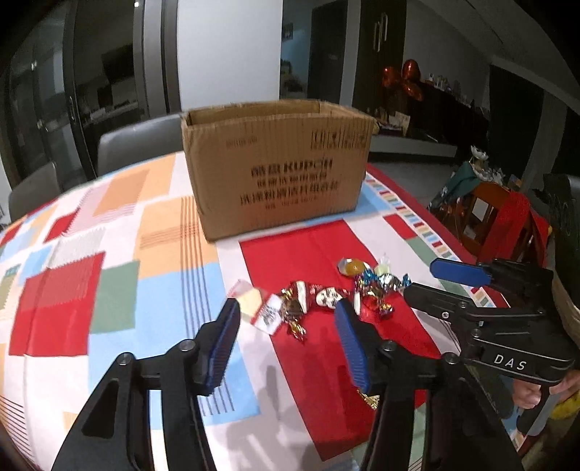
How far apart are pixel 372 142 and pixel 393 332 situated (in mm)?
2267

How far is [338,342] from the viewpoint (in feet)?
0.64

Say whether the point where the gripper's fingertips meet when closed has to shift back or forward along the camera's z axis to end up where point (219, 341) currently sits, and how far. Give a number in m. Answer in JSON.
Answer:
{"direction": "back", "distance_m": 0.050}

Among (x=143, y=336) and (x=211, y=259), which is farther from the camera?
(x=211, y=259)

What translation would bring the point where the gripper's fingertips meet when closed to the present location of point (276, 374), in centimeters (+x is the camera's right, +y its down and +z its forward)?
(-0.9, 7.6, 4.1)

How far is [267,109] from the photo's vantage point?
1.018 ft

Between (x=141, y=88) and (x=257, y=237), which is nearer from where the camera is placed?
(x=257, y=237)

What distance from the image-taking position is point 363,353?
75 millimetres

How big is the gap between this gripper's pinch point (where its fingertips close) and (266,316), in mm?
83

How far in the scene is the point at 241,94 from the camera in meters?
1.06

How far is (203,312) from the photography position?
0.21 metres

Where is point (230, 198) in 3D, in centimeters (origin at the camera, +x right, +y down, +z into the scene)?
(-6.6, -5.5, 24.4)

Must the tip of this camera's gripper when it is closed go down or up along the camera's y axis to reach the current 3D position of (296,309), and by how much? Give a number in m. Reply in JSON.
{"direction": "down", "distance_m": 0.025}

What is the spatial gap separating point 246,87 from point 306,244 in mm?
1210

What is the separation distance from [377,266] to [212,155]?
219 mm

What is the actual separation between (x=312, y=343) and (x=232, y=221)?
0.557 feet

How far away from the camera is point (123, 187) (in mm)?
400

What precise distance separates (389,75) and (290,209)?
2548mm

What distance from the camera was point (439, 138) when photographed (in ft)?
7.78

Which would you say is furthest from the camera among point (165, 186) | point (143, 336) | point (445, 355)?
point (165, 186)

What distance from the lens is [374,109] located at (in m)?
2.08

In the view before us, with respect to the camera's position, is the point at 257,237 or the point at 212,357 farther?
the point at 257,237

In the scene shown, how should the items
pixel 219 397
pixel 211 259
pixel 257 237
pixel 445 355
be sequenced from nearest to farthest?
pixel 445 355 < pixel 219 397 < pixel 211 259 < pixel 257 237

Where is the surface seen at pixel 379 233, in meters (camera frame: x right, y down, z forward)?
(0.135, -0.019, 0.308)

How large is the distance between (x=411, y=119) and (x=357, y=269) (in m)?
2.94

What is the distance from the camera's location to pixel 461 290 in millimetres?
234

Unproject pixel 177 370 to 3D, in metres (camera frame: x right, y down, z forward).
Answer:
(-0.037, 0.042, 0.061)
